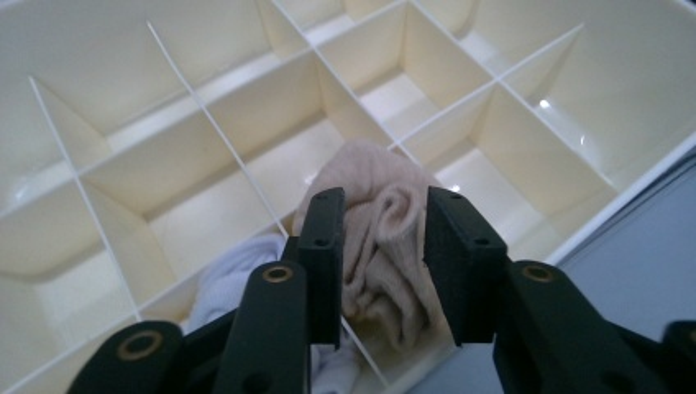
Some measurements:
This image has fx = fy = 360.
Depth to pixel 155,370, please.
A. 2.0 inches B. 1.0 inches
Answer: A
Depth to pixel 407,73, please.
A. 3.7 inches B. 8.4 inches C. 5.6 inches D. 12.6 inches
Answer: B
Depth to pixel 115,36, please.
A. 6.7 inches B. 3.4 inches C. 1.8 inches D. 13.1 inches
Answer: A
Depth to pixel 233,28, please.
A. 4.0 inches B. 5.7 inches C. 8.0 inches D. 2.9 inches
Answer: C
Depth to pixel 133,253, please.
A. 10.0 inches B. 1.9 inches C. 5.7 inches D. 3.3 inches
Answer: C
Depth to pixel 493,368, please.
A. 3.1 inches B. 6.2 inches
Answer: B
